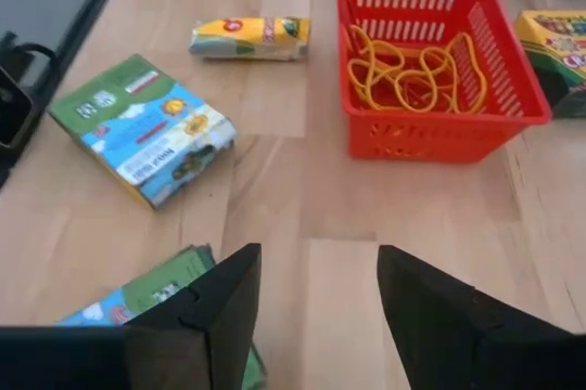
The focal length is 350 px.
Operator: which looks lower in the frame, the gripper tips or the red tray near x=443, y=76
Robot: The gripper tips
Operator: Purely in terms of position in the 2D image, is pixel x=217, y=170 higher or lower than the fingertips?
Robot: Higher
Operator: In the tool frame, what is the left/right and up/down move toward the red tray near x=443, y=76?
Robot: Right 10.9 centimetres, up 4.8 centimetres
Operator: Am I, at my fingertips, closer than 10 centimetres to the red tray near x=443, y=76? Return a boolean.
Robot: False
